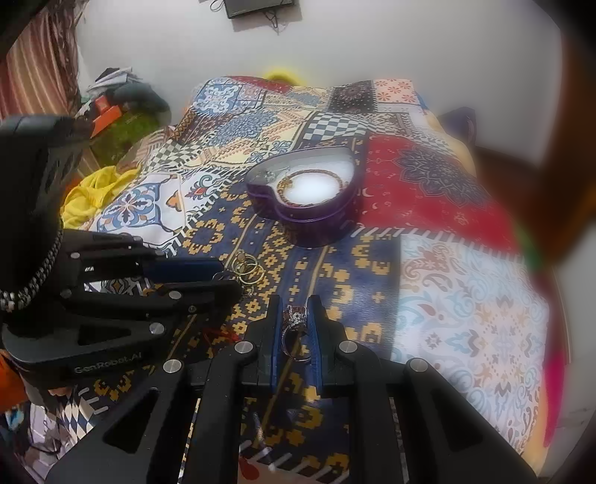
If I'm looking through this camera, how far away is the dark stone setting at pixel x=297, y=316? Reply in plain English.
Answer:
Approximately 4.8 in.
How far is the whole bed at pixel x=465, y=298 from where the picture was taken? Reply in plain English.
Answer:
Maybe 4.0 in.
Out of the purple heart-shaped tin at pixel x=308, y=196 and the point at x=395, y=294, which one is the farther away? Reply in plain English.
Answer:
The purple heart-shaped tin at pixel x=308, y=196 is farther.
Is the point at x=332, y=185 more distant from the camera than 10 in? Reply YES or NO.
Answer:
NO
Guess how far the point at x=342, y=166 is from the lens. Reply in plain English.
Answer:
It's 7.5 in away.
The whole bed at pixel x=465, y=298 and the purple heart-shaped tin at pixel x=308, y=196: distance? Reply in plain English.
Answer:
Looks like 5.3 in.
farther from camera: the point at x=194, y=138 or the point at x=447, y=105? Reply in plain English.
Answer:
I'd go with the point at x=447, y=105.
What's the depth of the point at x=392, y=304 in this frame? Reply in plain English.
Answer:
Looks like 4.5 in.
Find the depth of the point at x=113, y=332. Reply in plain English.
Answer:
3.0 in or so.
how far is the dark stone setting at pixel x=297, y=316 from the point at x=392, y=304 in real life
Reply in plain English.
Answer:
Estimated: 2.1 in.
